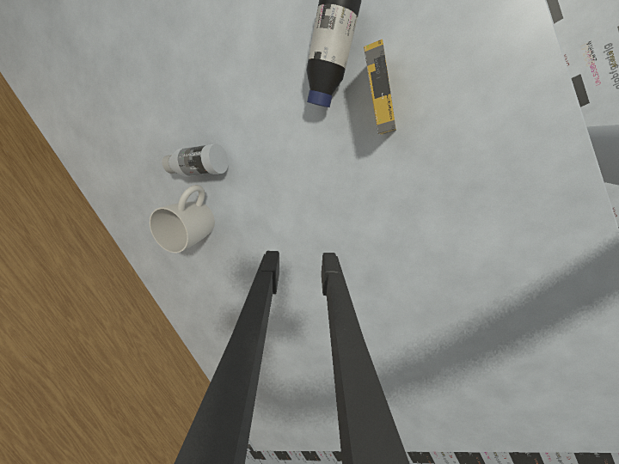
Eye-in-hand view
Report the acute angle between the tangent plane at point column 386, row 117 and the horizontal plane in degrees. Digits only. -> 0
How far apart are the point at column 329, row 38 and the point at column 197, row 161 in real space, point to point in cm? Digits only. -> 24.2
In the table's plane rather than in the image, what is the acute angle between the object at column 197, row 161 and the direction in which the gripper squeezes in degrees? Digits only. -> 9
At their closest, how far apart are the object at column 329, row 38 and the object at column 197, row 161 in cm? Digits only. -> 15.7
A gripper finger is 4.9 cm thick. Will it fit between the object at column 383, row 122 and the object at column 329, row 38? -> no
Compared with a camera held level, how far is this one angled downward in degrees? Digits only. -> 63
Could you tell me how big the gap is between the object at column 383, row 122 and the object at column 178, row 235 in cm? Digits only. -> 28.4
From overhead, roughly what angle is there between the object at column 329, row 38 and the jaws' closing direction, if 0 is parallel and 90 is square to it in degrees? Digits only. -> 79
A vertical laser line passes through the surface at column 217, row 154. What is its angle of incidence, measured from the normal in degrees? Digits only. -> 90
